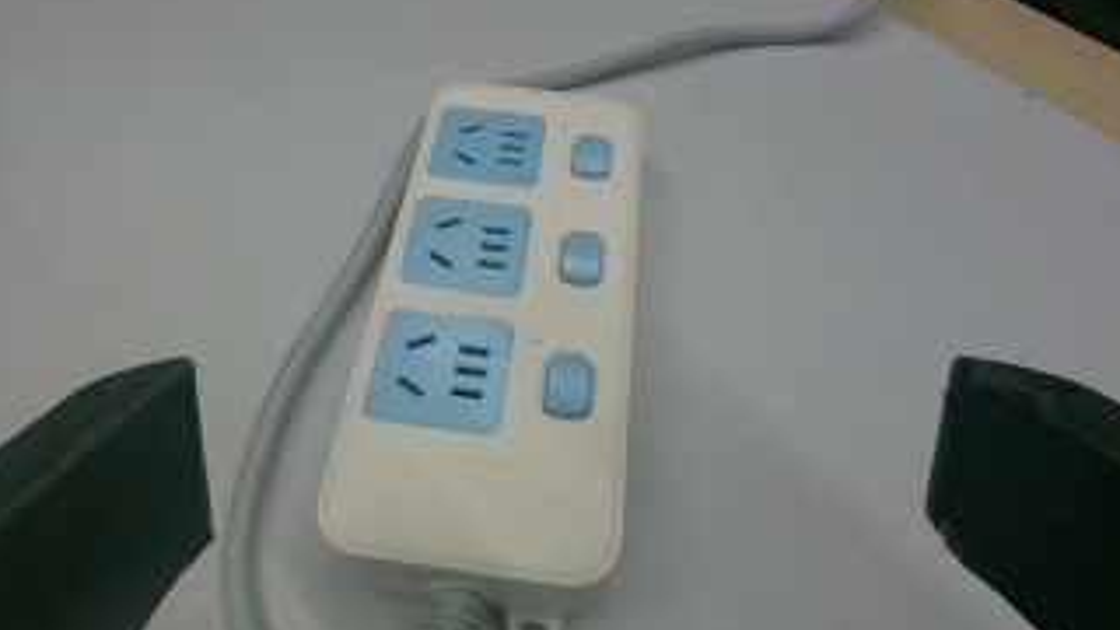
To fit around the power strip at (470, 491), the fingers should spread 0.068 m.
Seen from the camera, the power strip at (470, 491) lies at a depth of 0.173 m.
